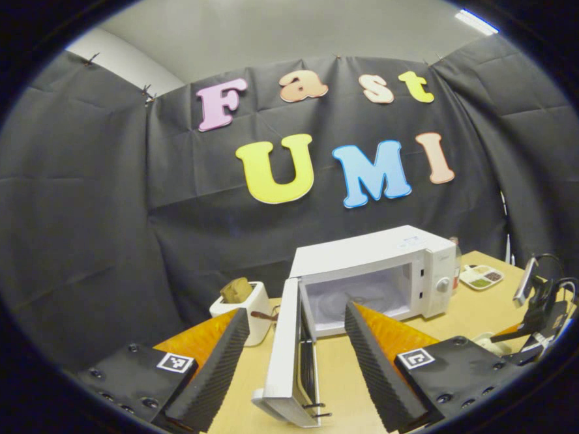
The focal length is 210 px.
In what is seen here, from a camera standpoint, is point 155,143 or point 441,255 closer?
point 441,255

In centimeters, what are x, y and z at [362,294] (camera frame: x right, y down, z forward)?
(24.2, 29.4, 62.5)

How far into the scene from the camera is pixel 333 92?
90.0 cm

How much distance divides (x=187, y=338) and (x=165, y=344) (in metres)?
0.01

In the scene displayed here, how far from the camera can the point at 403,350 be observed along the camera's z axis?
0.07 metres

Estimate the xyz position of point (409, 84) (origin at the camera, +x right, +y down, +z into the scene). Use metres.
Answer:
(0.737, -0.932, 0.878)

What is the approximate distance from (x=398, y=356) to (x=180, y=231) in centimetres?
94.2

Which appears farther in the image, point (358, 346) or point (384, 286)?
point (384, 286)

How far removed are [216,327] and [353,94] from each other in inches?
47.34

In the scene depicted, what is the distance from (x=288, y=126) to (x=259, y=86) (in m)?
0.36

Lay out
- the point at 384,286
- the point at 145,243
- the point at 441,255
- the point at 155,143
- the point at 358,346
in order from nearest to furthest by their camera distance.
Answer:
the point at 358,346 → the point at 441,255 → the point at 384,286 → the point at 145,243 → the point at 155,143

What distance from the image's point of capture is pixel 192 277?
33.41 inches

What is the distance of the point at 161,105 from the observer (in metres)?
0.89

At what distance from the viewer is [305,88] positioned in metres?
0.92

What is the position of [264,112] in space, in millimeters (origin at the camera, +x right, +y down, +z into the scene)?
(-128, -595, 922)

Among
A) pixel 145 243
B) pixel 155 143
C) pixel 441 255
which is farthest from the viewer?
pixel 155 143

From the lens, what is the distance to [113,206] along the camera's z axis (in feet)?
2.03

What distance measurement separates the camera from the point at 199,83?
3.046 feet

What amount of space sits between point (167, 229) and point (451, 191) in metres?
1.42

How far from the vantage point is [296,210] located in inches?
35.03

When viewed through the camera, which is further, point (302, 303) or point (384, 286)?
point (384, 286)

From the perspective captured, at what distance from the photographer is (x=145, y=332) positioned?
58.0cm

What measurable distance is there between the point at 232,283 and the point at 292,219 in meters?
0.41
